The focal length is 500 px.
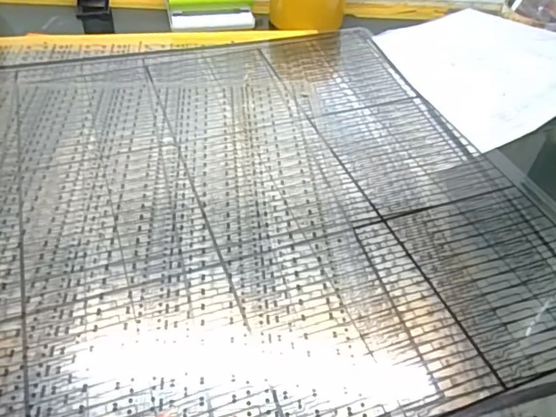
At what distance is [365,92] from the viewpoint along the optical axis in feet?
1.623

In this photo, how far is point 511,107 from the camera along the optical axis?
0.495m

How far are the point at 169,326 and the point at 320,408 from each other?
0.321 feet

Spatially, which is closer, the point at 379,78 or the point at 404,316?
the point at 404,316

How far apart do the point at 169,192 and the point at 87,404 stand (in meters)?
0.163

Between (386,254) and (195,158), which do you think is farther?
(195,158)

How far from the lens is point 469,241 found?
1.177 ft

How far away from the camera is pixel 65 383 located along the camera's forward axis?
0.269 meters

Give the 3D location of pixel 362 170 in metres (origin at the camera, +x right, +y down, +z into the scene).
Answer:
(0.069, -0.031, 0.409)

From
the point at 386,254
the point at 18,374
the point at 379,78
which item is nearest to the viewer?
the point at 18,374

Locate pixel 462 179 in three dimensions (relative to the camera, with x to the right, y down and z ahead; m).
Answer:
(0.151, -0.024, 0.407)

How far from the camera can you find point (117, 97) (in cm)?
46.7

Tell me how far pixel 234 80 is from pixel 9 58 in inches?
9.26

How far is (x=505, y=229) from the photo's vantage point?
0.369m

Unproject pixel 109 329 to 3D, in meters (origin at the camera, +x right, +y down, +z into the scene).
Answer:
(-0.098, 0.070, 0.292)

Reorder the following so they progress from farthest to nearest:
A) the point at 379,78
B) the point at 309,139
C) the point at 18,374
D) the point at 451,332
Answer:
the point at 379,78
the point at 309,139
the point at 451,332
the point at 18,374

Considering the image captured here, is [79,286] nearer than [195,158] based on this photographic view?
Yes

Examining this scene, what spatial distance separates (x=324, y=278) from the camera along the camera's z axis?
1.071 feet

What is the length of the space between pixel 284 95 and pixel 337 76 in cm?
7.0

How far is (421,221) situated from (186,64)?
0.972 ft

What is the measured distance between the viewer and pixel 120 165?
1.300 feet

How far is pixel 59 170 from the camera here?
387 mm

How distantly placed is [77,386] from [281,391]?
10.9 centimetres
